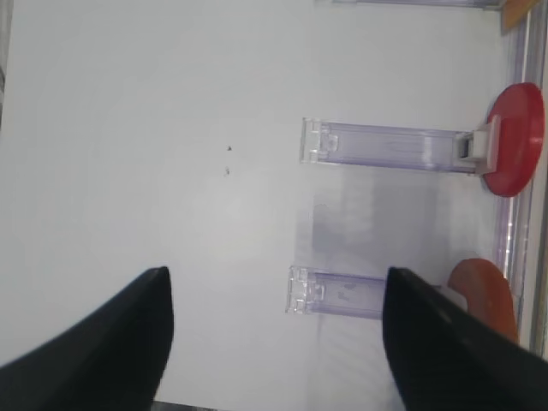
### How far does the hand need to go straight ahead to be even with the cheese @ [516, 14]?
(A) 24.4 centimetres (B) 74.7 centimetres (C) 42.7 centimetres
A

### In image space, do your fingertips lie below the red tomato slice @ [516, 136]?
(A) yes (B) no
A

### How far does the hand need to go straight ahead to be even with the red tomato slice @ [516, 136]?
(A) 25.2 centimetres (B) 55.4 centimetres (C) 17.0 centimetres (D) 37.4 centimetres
C

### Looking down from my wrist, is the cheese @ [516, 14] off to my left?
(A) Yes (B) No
B

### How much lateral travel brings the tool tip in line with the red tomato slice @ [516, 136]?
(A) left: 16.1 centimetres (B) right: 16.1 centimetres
B

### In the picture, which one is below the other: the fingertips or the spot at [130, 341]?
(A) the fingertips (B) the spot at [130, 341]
B

